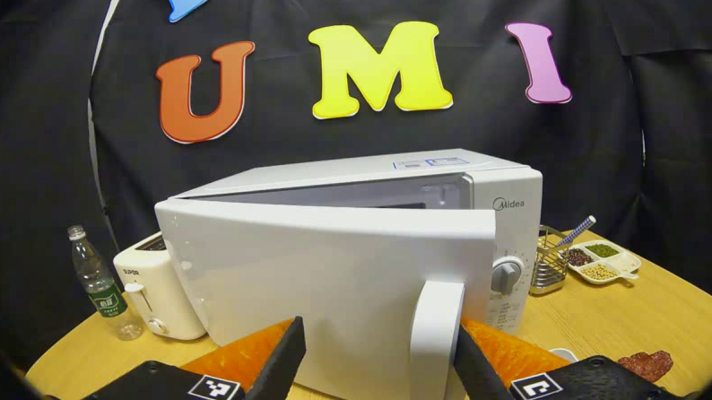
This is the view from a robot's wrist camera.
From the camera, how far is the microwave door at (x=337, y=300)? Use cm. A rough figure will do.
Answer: 16 cm
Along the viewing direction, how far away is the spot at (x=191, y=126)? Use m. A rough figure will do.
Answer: 0.68 m
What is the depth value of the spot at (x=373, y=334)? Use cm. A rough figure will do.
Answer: 16 cm
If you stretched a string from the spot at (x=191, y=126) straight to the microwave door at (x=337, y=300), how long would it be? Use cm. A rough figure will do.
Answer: 75 cm
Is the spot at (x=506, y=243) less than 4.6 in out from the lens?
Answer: no
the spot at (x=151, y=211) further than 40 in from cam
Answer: no
